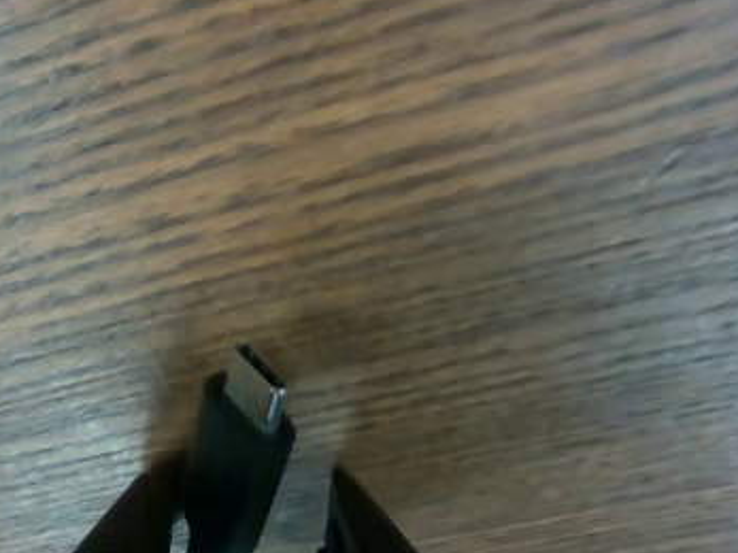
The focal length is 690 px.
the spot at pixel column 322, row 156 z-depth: 3.0 in.
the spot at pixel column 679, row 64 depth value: 3.0 in.
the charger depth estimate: 3.3 in.
